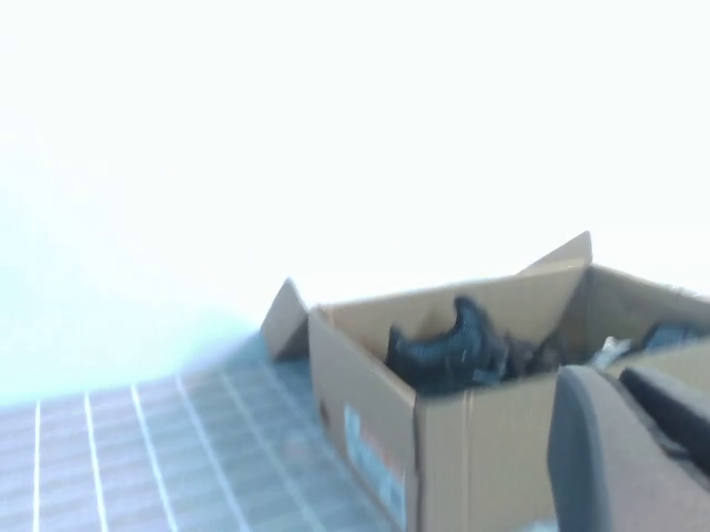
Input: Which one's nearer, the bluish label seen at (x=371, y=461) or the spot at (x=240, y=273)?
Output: The bluish label seen at (x=371, y=461), by the look of it.
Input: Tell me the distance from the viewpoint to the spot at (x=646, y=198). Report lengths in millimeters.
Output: The spot at (x=646, y=198) sits about 940 millimeters away.
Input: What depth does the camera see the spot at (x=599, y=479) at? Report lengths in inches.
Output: Roughly 2.9 inches.
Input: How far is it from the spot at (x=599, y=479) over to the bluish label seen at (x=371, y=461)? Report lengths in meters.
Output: About 0.458 meters, straight-line.
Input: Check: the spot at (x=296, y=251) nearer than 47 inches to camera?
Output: yes
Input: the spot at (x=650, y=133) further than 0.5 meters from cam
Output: yes
